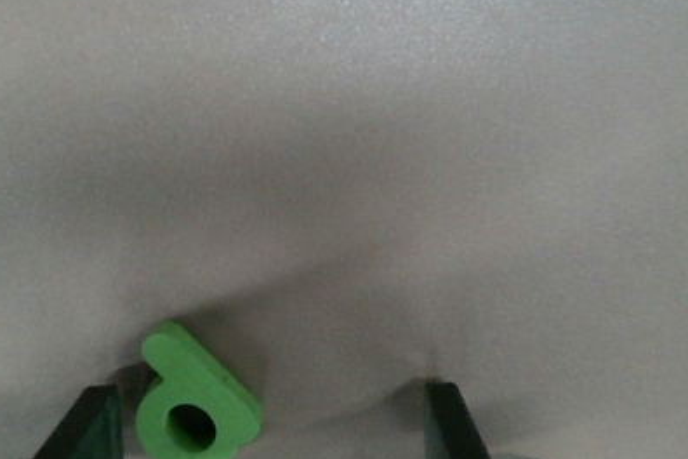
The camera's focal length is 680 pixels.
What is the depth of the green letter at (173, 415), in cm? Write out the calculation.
Actual size ≈ 2.5 cm
Opposite edges: (143, 446), (223, 366)
Apparent size = √((223 - 143)² + (446 - 366)²) = 113 px
Distance = focal length · actual size / apparent size = 680 · 2.5 / 113 = 15.0 cm
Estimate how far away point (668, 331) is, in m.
0.15
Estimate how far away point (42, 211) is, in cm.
14.7
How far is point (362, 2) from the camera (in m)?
0.14
